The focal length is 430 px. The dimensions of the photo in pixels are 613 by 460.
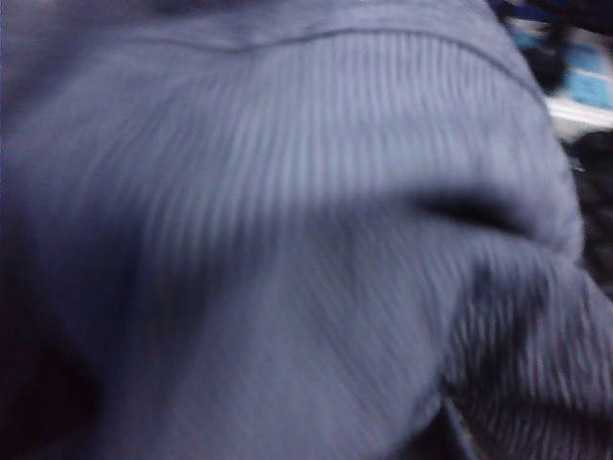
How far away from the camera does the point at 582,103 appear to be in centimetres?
30.0

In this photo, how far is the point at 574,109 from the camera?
29.5 cm

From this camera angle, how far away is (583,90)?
1.008 feet

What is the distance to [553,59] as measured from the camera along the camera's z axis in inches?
12.39

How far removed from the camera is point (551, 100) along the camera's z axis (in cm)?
29.7

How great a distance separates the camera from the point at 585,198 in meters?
0.240

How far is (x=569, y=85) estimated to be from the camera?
307 millimetres
